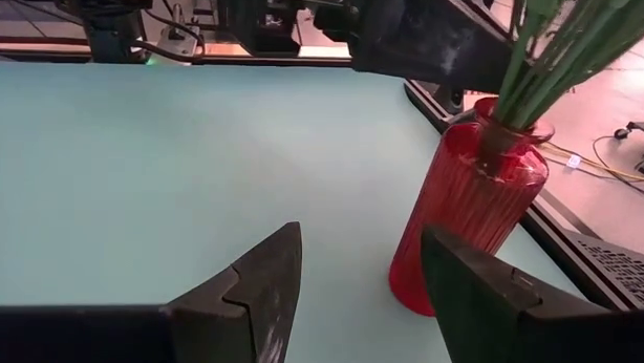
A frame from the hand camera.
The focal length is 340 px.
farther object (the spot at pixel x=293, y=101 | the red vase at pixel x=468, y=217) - The spot at pixel x=293, y=101
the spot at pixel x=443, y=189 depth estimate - 0.176 m
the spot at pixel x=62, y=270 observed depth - 0.219 m
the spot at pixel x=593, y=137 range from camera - 2.238 m
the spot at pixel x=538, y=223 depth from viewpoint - 0.269 m
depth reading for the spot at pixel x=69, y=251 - 0.230 m
